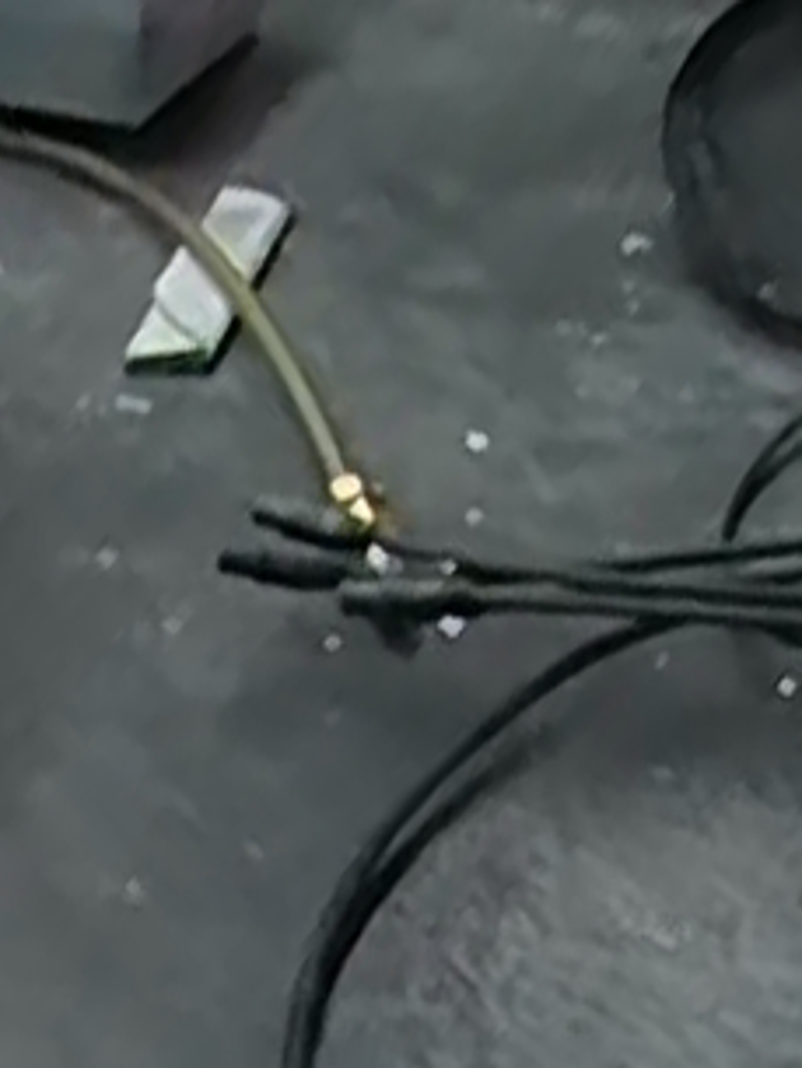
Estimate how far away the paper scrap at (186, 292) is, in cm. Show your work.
Endpoints: (256, 188), (158, 369)
Real size ≈ 7.1 cm
Size in the image = sqrt((256 - 158)^2 + (369 - 188)^2) = 206 px
Focal length ≈ 2180 px
Depth = focal length * real size / size in the image = 2180 * 7.1 / 206 = 75.1 cm
